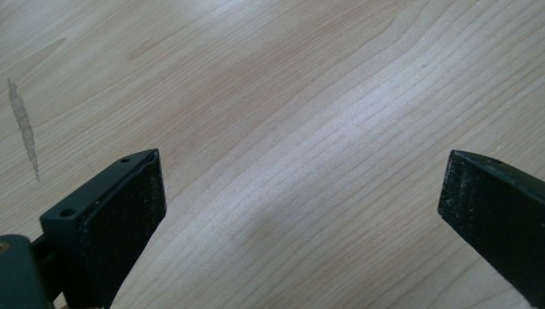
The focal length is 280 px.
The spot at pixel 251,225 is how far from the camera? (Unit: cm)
It's 15.0 cm away.
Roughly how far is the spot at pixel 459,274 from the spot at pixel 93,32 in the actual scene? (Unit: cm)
28.2 cm or so.
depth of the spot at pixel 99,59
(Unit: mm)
Depth: 204 mm.
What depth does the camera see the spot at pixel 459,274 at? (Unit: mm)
Maybe 125 mm.
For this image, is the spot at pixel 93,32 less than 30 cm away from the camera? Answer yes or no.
yes
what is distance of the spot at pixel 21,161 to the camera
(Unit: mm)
Looks like 192 mm.
